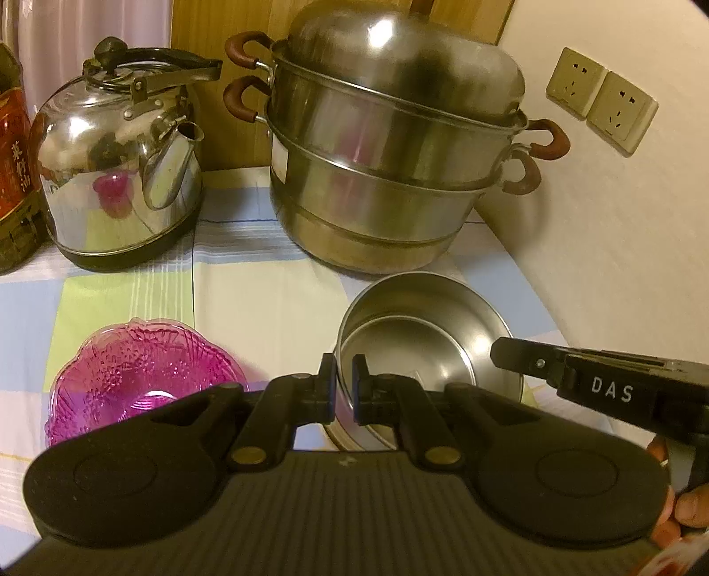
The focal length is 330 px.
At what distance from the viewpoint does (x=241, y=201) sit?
0.438 metres

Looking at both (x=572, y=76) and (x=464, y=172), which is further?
(x=572, y=76)

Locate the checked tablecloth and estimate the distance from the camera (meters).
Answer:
(248, 283), 0.353 meters

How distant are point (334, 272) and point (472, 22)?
0.466 metres

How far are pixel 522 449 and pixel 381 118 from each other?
0.244 meters

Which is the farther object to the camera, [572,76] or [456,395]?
[572,76]

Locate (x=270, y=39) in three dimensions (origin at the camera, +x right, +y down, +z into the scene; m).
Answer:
(-0.097, -0.308, 0.332)

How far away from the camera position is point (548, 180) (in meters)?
0.410

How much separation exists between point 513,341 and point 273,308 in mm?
242

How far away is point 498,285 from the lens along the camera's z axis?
1.438 feet

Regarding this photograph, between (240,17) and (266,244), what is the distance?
1.013 ft

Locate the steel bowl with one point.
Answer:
(425, 341)

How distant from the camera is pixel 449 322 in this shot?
0.698ft

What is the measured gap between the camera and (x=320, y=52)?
0.733 feet

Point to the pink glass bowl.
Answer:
[137,380]

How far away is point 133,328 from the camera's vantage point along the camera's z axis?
236mm

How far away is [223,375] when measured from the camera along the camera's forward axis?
239 millimetres

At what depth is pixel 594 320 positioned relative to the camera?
0.357 m

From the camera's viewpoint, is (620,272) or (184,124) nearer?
(184,124)

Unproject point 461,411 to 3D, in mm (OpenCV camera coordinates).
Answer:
(31, 36, 81)
